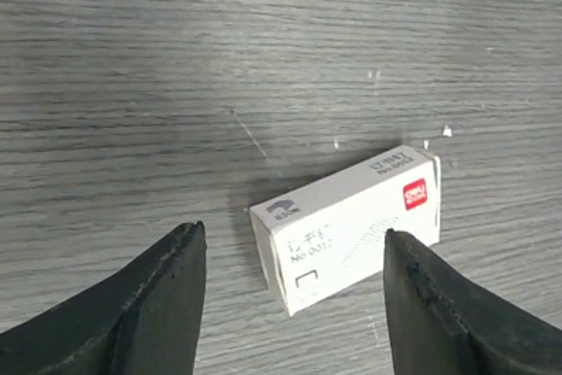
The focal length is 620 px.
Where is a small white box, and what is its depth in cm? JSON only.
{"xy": [321, 225], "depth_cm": 16.9}
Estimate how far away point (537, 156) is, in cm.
22.7
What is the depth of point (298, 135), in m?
0.17
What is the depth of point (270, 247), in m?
0.17
